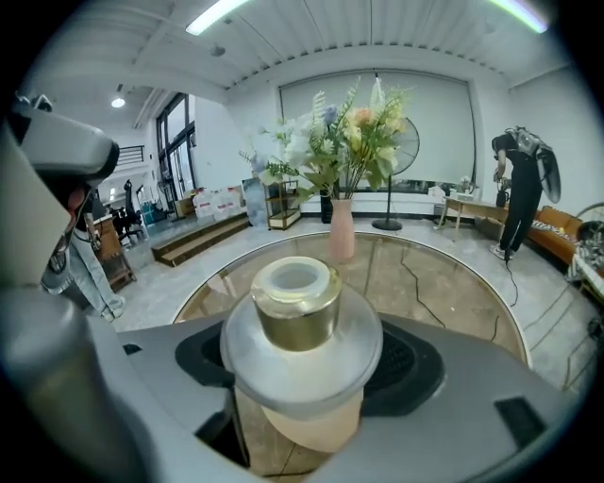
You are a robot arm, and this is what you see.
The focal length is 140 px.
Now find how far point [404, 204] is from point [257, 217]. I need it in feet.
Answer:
around 7.6 ft
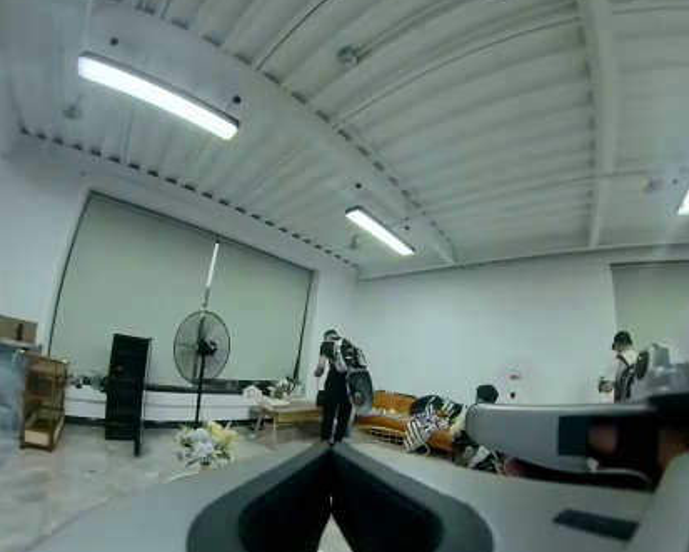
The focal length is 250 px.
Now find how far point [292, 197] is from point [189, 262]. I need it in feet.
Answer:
around 5.0 ft
